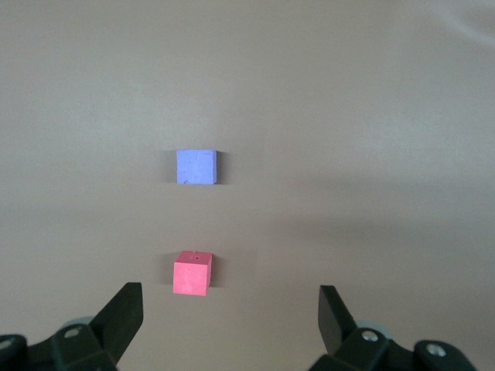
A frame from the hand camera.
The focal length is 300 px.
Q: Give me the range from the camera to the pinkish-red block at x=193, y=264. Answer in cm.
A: 53.4 cm
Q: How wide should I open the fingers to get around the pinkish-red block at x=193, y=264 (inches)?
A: 2.5 in
